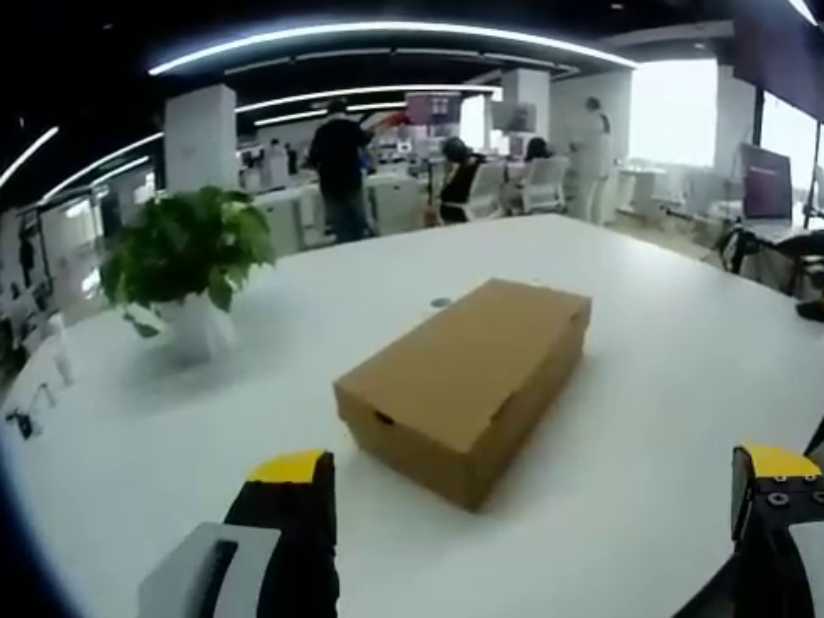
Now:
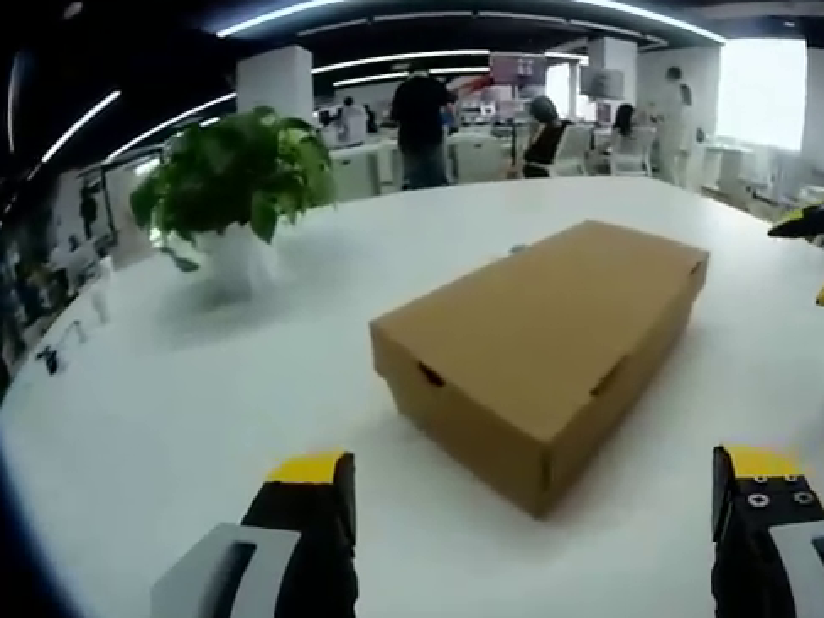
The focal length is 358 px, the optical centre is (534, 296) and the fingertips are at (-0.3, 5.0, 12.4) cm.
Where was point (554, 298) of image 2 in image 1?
[466, 352]
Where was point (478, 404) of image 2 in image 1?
[419, 434]
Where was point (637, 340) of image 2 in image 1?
[526, 377]
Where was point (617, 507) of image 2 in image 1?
[531, 498]
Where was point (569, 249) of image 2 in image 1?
[480, 306]
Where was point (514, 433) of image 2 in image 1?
[444, 450]
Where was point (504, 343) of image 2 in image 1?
[431, 390]
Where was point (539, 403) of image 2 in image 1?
[459, 427]
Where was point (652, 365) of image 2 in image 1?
[551, 388]
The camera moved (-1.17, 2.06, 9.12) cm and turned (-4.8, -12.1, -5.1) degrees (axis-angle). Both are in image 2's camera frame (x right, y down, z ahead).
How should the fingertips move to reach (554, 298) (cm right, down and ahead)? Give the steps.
In image 1: (466, 352)
Lens distortion: too large to triangulate
Depth by eye ≈ 26.1 cm
Right of the camera = (x − centre x) × depth / focal length = (554 − 534) × 26.1 / 358 = 1.5 cm
Down from the camera = (y − centre y) × depth / focal length = (298 − 296) × 26.1 / 358 = 0.1 cm
From the fingertips = (right, down, depth) − fingertips = (1.5, 0.1, 26.1) − (-0.3, 5.0, 12.4) = (1.8, -4.9, 13.7) cm
Between the fingers? no
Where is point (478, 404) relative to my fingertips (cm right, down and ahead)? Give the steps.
In image 1: (419, 434)
Lens distortion: too large to triangulate
Depth by eye ≈ 17.3 cm
Right of the camera ≈ -2.8 cm
Down from the camera ≈ 5.4 cm
From the fingertips = (right, down, depth) − fingertips = (-2.8, 5.4, 17.3) − (-0.3, 5.0, 12.4) = (-2.5, 0.4, 4.9) cm
Between the fingers? no
